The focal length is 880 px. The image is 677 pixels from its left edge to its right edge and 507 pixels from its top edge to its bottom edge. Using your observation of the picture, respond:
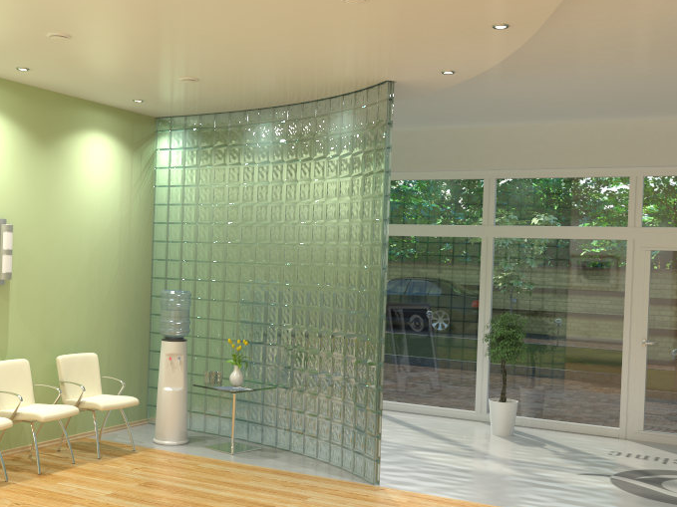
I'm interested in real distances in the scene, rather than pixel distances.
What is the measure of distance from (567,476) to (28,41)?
5787 millimetres

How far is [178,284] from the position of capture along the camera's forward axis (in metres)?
9.38

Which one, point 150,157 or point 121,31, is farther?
point 150,157

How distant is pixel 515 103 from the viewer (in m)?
9.03

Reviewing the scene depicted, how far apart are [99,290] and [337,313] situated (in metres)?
2.55

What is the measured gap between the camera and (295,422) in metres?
8.41

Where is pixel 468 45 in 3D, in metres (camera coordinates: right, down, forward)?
(0.88, -1.42, 6.13)

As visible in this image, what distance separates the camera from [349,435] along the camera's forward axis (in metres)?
7.75

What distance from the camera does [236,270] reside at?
29.5ft

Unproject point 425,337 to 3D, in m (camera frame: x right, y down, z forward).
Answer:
(1.07, 1.04, 10.99)

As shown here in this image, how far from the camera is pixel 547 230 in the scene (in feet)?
34.0

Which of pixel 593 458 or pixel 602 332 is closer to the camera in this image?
pixel 593 458

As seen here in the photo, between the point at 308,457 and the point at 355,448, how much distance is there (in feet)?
2.50

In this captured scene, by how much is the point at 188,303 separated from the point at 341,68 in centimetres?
296

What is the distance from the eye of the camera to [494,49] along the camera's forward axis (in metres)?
6.23

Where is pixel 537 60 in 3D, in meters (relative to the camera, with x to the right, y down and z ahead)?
(1.58, -1.53, 7.17)

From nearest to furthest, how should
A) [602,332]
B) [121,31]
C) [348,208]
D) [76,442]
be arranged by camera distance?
[121,31] → [348,208] → [76,442] → [602,332]

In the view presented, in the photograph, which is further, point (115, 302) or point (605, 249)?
point (605, 249)

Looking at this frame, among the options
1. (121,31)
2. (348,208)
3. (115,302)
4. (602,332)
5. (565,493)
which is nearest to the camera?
(121,31)

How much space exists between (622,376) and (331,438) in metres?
3.78

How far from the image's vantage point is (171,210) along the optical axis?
9.45 meters

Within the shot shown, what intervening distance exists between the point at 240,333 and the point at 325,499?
8.37 feet

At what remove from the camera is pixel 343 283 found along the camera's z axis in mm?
7913
